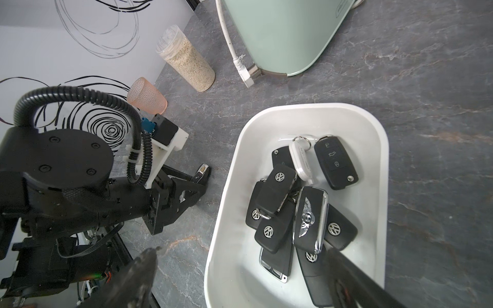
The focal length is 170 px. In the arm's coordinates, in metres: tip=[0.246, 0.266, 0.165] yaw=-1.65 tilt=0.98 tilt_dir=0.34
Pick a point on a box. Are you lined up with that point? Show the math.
Box: at (384, 160)
Spot straight below the gripper: (299, 241)
Offset right in the image ≈ 0.089 m
Offset up in the image ≈ 0.064 m
Image right, in the arm's axes = (cos(yaw), sin(yaw)) = (cos(-1.65), sin(-1.65)) = (-0.079, -0.997)
Image up, in the arm's axes = (-sin(yaw), cos(yaw)) = (0.997, -0.079)
Move = offset right × image right + offset up × image up = 0.089 × (-0.079, -0.997) + 0.064 × (0.997, -0.079) = (0.057, -0.094) m
Target = tip + move = (0.246, 0.266) + (0.057, -0.094) = (0.303, 0.172) m
Length of the move = √(0.057² + (-0.094)²) = 0.110 m
Lined up (within 0.02 m)? 0.110 ≥ 0.02, so no
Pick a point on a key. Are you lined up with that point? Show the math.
Key: at (201, 172)
Spot straight below the gripper: (299, 241)
Offset right in the image ≈ -0.177 m
Offset up in the image ≈ 0.106 m
Image right, in the arm's axes = (cos(yaw), sin(yaw)) = (cos(-1.65), sin(-1.65)) = (-0.079, -0.997)
Image up, in the arm's axes = (-sin(yaw), cos(yaw)) = (0.997, -0.079)
Move = offset right × image right + offset up × image up = -0.177 × (-0.079, -0.997) + 0.106 × (0.997, -0.079) = (0.120, 0.168) m
Target = tip + move = (0.246, 0.266) + (0.120, 0.168) = (0.366, 0.434) m
Length of the move = √(0.120² + 0.168²) = 0.206 m
Lined up (within 0.02 m)? 0.206 ≥ 0.02, so no
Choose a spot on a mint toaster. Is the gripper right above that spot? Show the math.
Mint toaster: at (280, 34)
Spot straight below the gripper: (299, 241)
Offset right in the image ≈ 0.018 m, after correcting for the viewing angle (in raw pixels, the point is left of the landing spot)
Offset up in the image ≈ 0.242 m
Image right, in the arm's axes = (cos(yaw), sin(yaw)) = (cos(-1.65), sin(-1.65)) = (-0.079, -0.997)
Image up, in the arm's axes = (-sin(yaw), cos(yaw)) = (0.997, -0.079)
Move = offset right × image right + offset up × image up = 0.018 × (-0.079, -0.997) + 0.242 × (0.997, -0.079) = (0.240, -0.037) m
Target = tip + move = (0.246, 0.266) + (0.240, -0.037) = (0.486, 0.229) m
Length of the move = √(0.240² + (-0.037)²) = 0.243 m
Lined up (within 0.02 m)? 0.243 ≥ 0.02, so no
